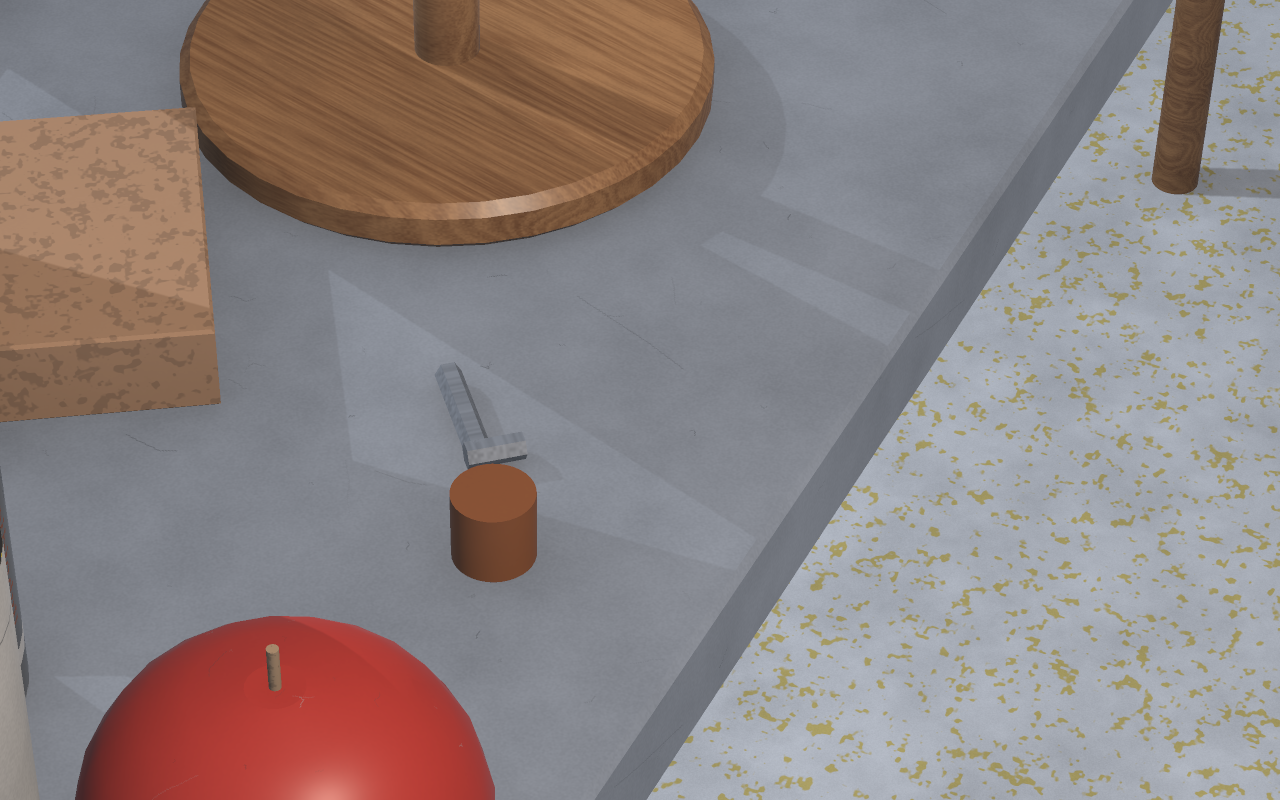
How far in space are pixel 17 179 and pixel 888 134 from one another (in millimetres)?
232

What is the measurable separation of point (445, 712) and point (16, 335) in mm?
200

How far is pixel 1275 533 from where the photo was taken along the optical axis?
187.8 centimetres

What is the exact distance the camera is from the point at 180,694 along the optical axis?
2.202 feet

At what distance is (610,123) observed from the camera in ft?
3.004

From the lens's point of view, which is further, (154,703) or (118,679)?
(118,679)

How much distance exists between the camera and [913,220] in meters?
0.909

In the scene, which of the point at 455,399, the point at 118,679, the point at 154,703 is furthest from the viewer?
the point at 455,399

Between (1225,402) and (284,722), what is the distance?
4.452ft

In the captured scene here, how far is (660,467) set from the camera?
0.834 m

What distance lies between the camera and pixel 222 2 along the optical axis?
3.135ft

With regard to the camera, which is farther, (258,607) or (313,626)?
(258,607)

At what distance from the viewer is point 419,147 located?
0.906 m

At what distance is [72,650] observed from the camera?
0.785 m

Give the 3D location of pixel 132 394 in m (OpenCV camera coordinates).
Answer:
(-0.123, -0.001, 0.843)

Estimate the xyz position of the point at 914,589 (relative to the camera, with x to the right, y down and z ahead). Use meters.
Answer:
(0.145, 0.100, 1.841)

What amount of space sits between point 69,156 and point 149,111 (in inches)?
1.06

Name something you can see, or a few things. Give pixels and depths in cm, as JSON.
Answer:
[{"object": "hex key", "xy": [473, 425], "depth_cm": 83.6}]
